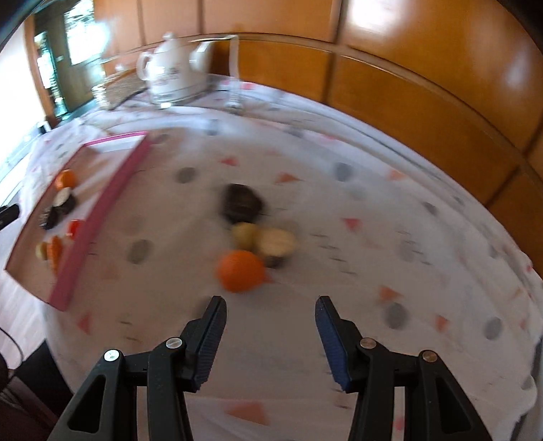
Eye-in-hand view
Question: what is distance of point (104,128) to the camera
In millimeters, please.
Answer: 407 millimeters.

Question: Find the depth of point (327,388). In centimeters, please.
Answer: 14.4 centimeters.

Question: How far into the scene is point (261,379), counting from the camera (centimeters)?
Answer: 14.7 centimeters.

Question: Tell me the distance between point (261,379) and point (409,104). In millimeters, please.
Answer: 443 millimeters.

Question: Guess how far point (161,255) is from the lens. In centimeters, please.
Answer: 20.9 centimeters.

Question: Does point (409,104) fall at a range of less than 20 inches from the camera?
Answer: Yes.

